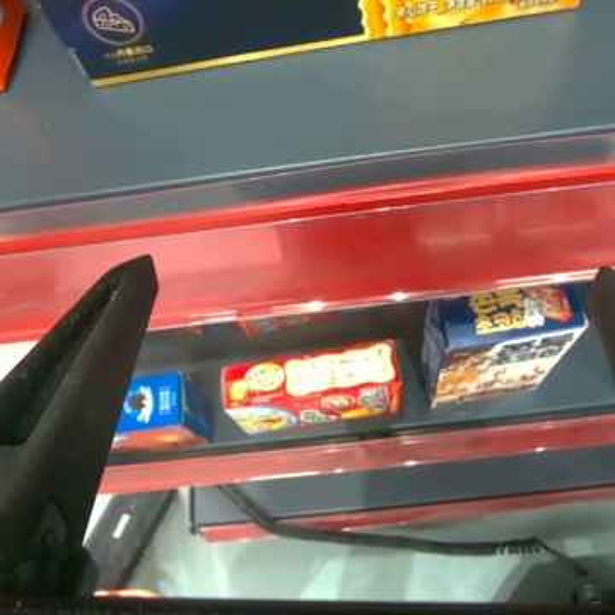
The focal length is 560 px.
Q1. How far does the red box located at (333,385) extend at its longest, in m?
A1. 0.145 m

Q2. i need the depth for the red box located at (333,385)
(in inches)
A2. 17.6 in

